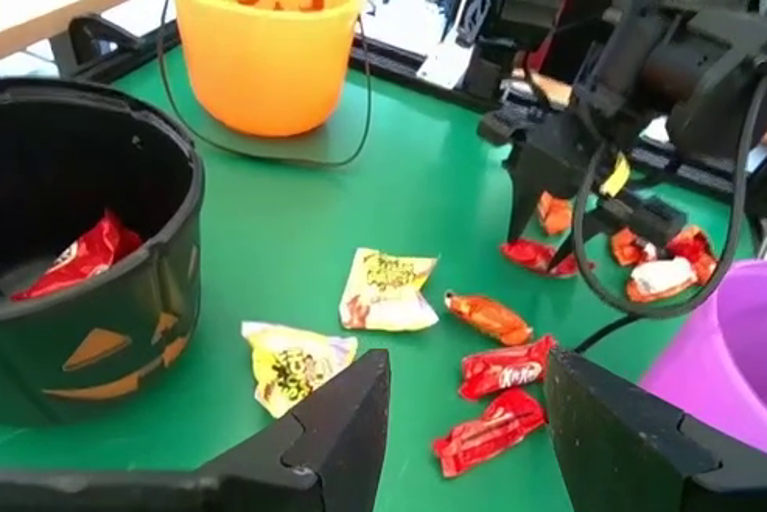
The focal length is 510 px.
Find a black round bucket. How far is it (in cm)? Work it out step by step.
Pixel: (35, 154)
Edge pixels: (52, 81), (52, 422)
Apparent span = 422 − 81 = 341 px
Real span ≈ 19.4 cm
Depth = focal length × real span / apparent span = 510 × 19.4 / 341 = 29.0 cm
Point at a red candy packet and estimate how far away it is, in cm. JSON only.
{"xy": [108, 241], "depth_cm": 32.0}
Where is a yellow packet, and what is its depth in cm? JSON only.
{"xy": [385, 304], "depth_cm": 38.1}
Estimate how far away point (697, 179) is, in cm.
61.3
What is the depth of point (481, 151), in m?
0.575
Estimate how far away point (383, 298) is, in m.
0.384
